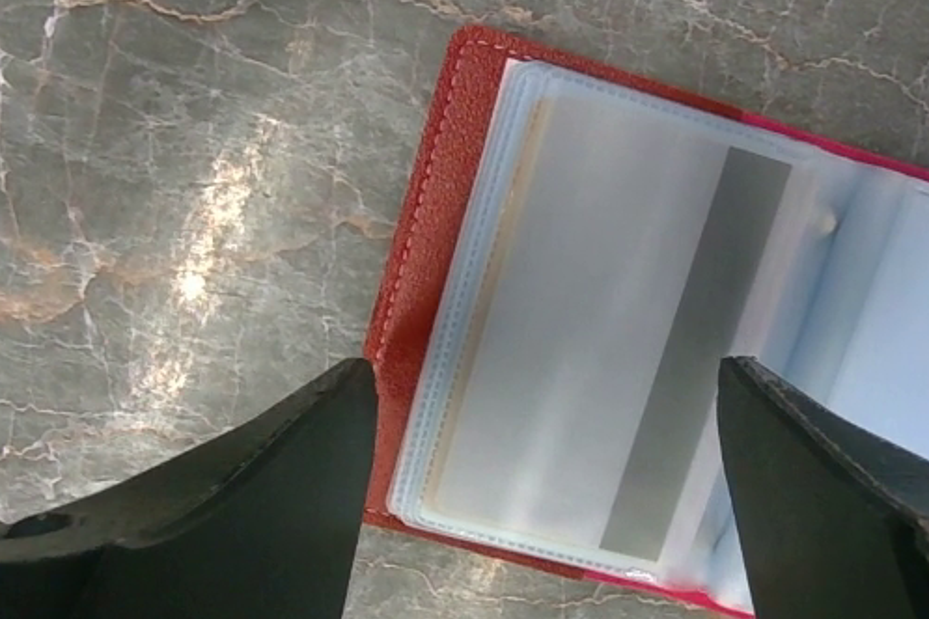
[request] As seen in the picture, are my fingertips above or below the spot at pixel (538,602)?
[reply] In the picture, the fingertips are above the spot at pixel (538,602).
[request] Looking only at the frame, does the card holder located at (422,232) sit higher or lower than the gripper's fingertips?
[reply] In the frame, the card holder located at (422,232) appears higher than the gripper's fingertips.
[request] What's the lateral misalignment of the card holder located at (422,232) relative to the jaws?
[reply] That's 2.5 cm left.
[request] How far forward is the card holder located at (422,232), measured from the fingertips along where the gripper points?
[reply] Something like 2.6 cm.
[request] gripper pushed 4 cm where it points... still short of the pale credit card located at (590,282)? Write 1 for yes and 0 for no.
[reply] 0
